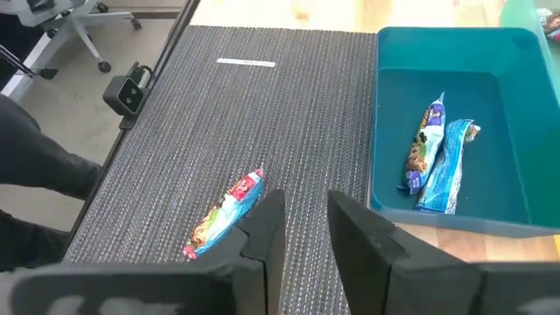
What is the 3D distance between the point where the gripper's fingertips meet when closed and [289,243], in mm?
236

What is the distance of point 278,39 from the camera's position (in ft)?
1.61

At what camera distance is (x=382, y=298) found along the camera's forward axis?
0.06 m

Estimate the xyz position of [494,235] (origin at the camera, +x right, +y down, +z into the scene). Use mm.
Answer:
(235, 87, 306)

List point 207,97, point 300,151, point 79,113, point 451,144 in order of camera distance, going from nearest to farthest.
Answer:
point 451,144 < point 300,151 < point 207,97 < point 79,113

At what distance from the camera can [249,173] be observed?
378mm

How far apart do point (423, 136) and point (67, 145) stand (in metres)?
1.76

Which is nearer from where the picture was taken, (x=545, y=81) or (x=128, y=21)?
(x=545, y=81)

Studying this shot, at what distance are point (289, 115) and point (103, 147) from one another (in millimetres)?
1415

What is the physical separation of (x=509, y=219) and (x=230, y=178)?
1.084 feet

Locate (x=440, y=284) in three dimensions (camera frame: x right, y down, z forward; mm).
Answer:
(25, 20, 43)

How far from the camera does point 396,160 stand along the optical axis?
361 millimetres

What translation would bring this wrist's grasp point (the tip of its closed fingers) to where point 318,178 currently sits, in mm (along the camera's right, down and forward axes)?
(40, 10, 254)

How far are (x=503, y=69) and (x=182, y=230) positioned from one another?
47.7cm

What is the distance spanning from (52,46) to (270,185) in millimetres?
2282

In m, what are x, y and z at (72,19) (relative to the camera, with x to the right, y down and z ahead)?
(-1.247, -0.819, 1.691)

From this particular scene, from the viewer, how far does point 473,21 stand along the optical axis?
17.83 inches

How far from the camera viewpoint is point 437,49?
38.7cm

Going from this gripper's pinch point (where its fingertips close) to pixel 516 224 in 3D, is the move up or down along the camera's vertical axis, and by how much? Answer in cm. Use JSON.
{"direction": "down", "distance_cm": 4.1}

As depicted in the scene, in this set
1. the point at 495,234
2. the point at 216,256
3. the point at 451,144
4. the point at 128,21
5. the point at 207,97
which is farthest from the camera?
the point at 128,21

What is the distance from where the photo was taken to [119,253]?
35.0 centimetres

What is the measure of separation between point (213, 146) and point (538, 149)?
391 mm

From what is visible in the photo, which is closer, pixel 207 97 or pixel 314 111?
pixel 314 111

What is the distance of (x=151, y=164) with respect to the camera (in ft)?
1.33

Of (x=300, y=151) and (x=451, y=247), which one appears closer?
(x=451, y=247)

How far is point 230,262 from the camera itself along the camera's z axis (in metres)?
0.06

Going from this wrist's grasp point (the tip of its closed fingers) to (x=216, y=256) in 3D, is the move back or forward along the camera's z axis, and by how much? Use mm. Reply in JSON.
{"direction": "back", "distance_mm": 50}
